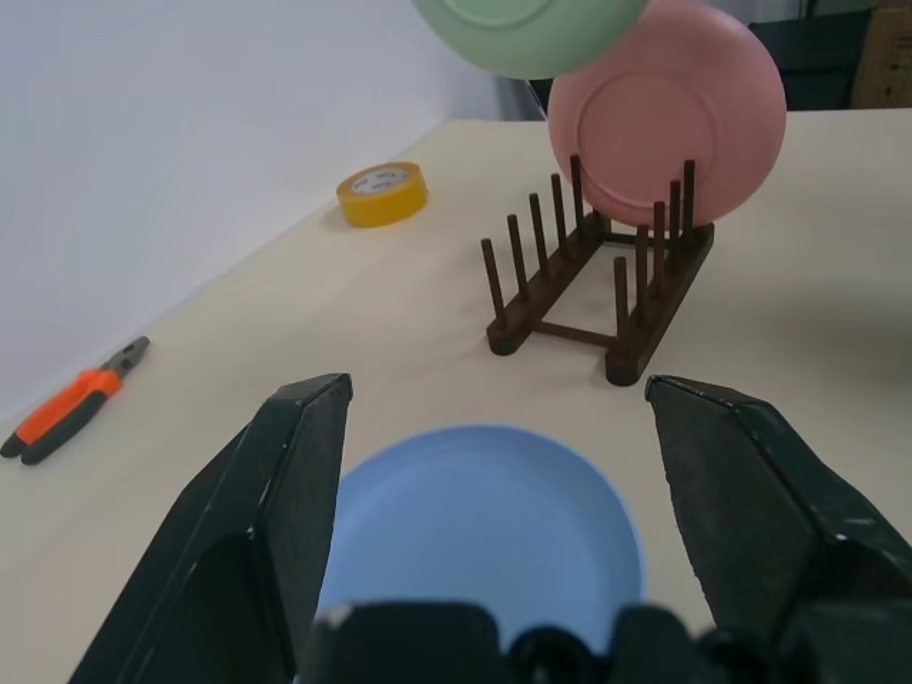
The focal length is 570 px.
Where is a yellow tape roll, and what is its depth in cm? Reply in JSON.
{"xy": [381, 193], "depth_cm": 65.0}
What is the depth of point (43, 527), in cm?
38.7
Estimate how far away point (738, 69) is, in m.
0.375
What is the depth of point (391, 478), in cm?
34.5
